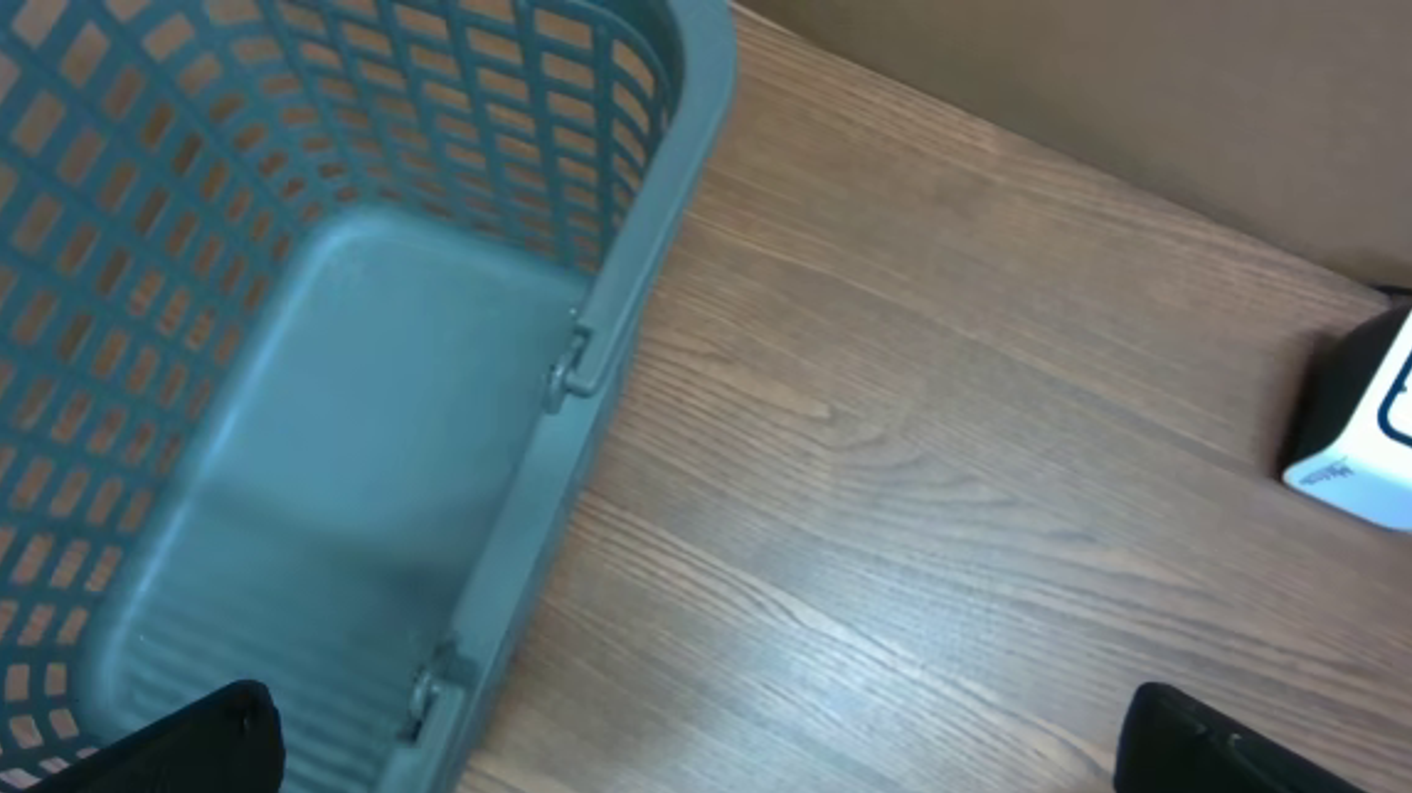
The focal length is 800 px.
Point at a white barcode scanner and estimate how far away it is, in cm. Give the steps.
Location: (1381, 434)
Edges: (1377, 318), (1377, 523)
Size in pixels = 523 - 318 = 205 px
Actual size ≈ 12.9 cm
Distance from the camera = focal length × actual size / size in pixels = 800 × 12.9 / 205 = 50.3 cm
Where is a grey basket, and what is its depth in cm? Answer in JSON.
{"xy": [284, 222], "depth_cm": 50.0}
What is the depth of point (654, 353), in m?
0.541
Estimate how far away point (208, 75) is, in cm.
38.0
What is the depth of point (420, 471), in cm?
50.1
